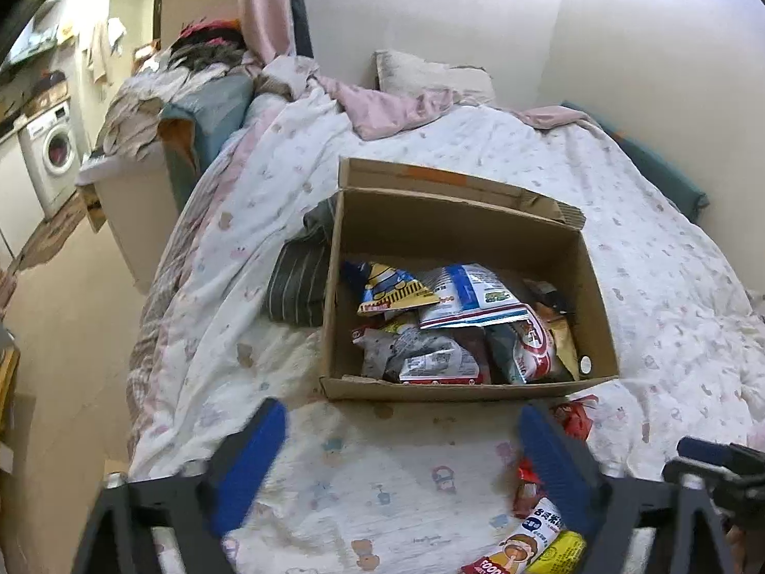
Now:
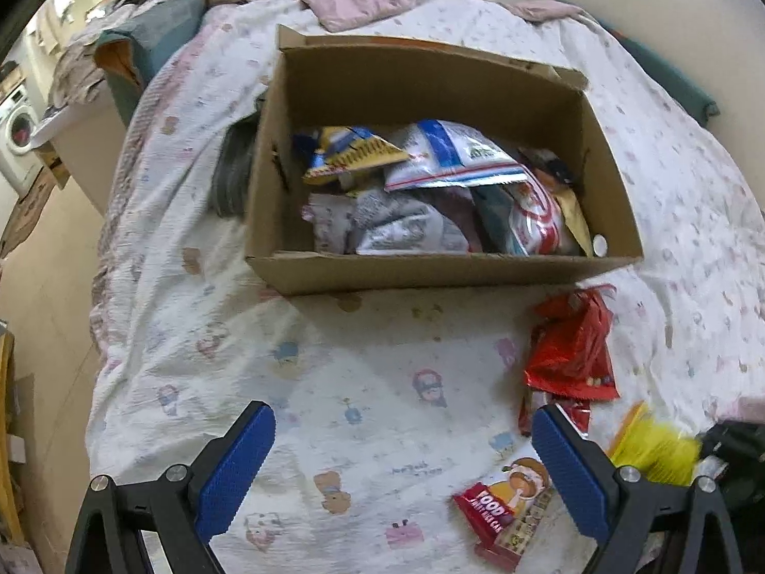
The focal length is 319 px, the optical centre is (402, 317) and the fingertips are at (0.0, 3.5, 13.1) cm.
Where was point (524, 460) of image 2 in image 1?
[516, 536]
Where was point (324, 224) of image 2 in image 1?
[372, 352]
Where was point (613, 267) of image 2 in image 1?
[596, 383]
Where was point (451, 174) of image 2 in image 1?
[471, 315]
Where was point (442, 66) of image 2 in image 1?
[469, 215]
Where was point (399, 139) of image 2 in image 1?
[431, 280]
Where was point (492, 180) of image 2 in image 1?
[502, 320]
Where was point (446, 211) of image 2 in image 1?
[465, 344]
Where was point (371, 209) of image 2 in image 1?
[408, 342]
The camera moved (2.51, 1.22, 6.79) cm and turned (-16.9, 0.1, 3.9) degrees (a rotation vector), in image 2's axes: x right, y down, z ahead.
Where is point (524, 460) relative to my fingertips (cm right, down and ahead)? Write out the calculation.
Match in image 1: (516, 536)
Lens distortion: too large to triangulate
Depth ≈ 18.2 cm
Right of the camera ≈ 8.0 cm
Down from the camera ≈ 9.3 cm
Offset = (right, down, depth) - fingertips = (8.0, 9.3, 18.2) - (0.0, 3.5, 13.1) = (8.0, 5.8, 5.1) cm
Between the fingers? no
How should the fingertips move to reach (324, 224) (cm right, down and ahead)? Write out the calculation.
Match in image 1: (372, 352)
Lens distortion: too large to triangulate
Depth ≈ 19.9 cm
Right of the camera ≈ -5.1 cm
Down from the camera ≈ -6.1 cm
Offset = (right, down, depth) - fingertips = (-5.1, -6.1, 19.9) - (0.0, 3.5, 13.1) = (-5.1, -9.6, 6.8) cm
Between the fingers? no
